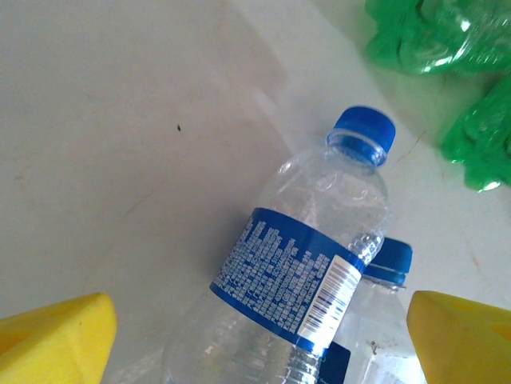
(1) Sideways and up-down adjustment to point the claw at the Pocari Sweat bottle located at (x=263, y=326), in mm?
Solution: 1 right; 22 down
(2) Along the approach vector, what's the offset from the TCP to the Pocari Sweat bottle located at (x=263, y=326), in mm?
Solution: 13
